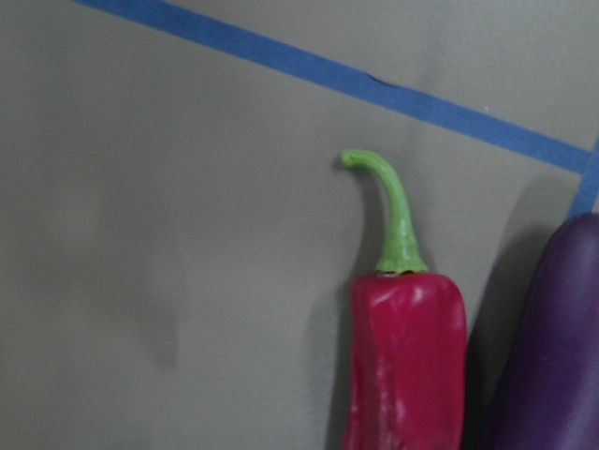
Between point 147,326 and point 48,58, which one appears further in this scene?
point 147,326

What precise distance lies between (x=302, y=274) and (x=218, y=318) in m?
0.040

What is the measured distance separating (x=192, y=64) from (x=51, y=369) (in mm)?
138

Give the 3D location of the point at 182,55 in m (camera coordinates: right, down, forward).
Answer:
(-0.044, -0.064, 0.164)

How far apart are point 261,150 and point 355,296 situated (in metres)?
0.068

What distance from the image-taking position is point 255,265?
18.0 cm

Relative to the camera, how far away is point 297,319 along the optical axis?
18.5 centimetres

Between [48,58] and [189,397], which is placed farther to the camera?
[189,397]

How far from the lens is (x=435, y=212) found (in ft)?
0.594

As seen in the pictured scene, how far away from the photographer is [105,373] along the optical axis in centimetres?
18.3

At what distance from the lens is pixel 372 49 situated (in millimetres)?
167

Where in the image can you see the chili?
[407, 356]

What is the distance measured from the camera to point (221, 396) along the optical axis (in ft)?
0.619

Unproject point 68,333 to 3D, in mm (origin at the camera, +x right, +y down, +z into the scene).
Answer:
(-95, 44, 179)

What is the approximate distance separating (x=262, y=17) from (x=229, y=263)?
0.096 m

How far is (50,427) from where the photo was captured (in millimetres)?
185

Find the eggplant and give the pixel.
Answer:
(551, 347)

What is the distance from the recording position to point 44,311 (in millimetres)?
177
